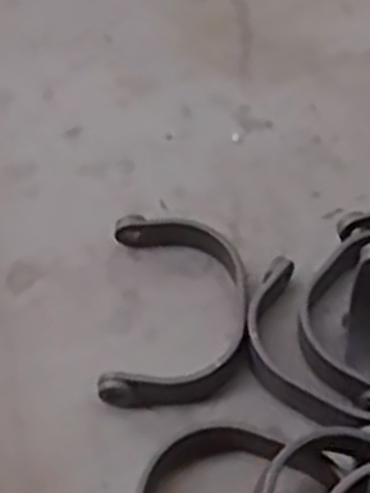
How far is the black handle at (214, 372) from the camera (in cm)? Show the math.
Edges: (171, 217), (171, 405)
True size ≈ 7.0 cm
Size in the image = 405 - 217 = 188 px
Focal length ≈ 900 px
Depth = focal length · true size / size in the image = 900 · 7.0 / 188 = 33.5 cm
